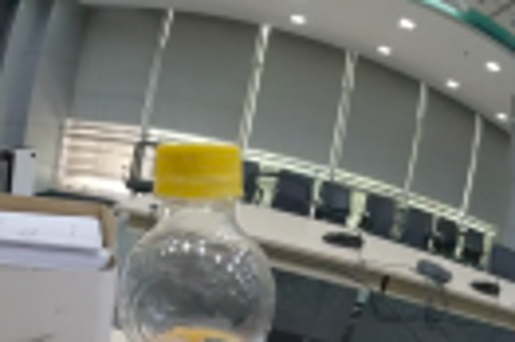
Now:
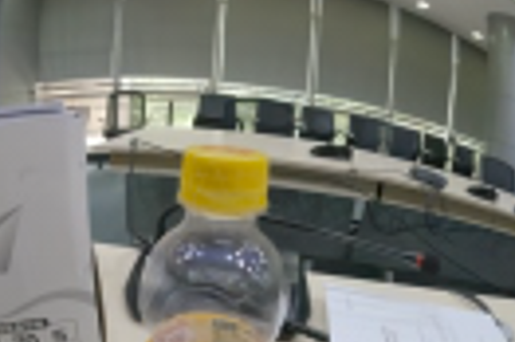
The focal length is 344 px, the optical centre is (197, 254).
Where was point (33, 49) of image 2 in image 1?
[69, 83]
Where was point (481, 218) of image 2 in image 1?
[480, 312]
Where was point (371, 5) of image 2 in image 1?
[402, 82]
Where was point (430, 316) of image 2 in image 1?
out of view
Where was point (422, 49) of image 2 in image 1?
[446, 130]
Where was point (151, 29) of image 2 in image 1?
[186, 84]
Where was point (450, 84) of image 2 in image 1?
[469, 167]
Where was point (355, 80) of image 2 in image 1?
[377, 158]
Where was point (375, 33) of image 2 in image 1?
[402, 111]
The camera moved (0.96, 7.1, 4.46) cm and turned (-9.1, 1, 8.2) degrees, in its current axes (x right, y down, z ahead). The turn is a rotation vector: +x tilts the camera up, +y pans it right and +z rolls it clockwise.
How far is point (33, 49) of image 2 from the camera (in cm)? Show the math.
In image 1: (69, 83)
Lens distortion: too large to triangulate
Depth by eye ≈ 380.8 cm
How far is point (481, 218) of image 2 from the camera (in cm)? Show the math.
In image 1: (480, 312)
Lens distortion: too large to triangulate
Depth by eye ≈ 124.4 cm
